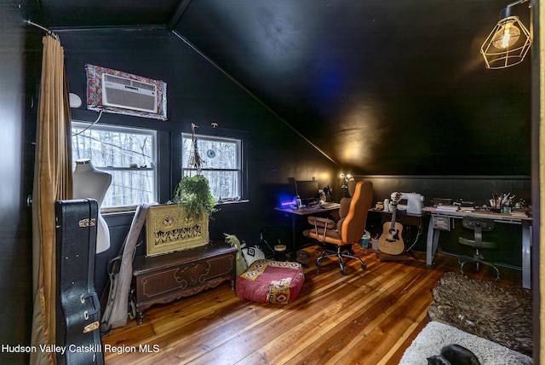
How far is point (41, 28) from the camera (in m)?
1.253
